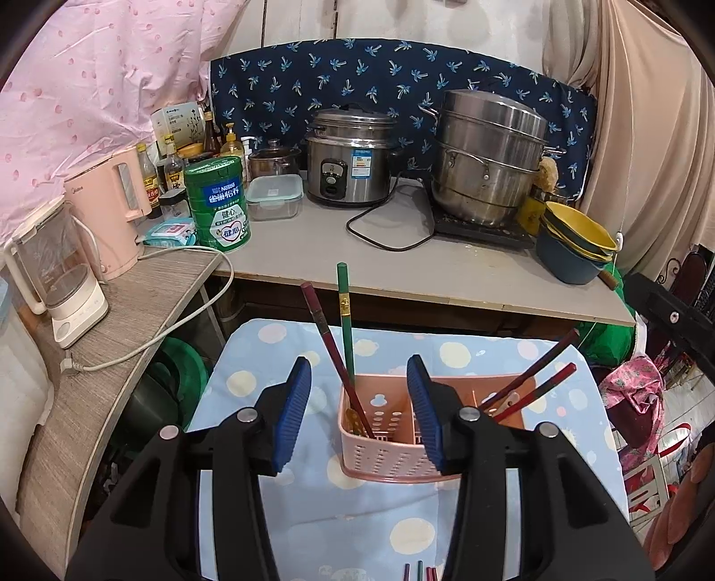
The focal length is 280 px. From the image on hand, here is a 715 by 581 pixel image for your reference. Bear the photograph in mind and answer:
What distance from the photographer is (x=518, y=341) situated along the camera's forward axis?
17.53 inches

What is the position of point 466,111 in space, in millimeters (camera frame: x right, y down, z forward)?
(240, -394, 477)

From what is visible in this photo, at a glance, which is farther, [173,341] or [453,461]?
[173,341]

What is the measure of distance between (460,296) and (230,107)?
1032 millimetres

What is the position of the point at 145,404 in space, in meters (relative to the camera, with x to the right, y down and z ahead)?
(-0.439, 0.236, 0.406)

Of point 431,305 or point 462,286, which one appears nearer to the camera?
point 462,286

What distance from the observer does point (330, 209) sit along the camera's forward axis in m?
0.72

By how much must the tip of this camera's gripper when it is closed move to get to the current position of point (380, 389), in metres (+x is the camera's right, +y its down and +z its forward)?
(0.021, 0.057, 0.111)

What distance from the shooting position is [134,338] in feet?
1.04

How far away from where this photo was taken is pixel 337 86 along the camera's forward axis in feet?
2.40

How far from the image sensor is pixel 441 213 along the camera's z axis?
65.5 cm

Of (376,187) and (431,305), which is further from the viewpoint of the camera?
(376,187)

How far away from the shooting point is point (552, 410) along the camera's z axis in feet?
1.08

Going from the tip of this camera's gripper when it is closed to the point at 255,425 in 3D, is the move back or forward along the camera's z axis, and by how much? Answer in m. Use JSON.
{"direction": "back", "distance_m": 0.061}

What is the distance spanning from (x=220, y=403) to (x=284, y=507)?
172 millimetres

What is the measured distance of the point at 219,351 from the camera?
649 mm

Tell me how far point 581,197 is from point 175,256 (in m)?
1.25

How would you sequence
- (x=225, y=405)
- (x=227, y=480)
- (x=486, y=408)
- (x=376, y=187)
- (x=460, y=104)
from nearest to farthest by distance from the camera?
(x=227, y=480)
(x=486, y=408)
(x=225, y=405)
(x=460, y=104)
(x=376, y=187)

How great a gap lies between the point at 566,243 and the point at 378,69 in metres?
0.76

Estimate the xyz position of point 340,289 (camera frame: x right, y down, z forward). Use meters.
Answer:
(-0.013, -0.001, 0.198)

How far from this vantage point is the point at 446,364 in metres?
0.41

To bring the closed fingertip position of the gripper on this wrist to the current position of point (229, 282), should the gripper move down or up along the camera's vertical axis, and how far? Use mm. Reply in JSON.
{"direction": "up", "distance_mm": 48}

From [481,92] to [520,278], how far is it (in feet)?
1.44

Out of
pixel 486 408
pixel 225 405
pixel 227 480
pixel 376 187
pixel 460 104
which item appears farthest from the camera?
pixel 376 187

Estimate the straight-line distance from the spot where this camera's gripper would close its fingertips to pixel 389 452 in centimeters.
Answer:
12.3

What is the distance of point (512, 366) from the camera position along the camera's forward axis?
1.322 ft

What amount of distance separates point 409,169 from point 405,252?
51.9cm
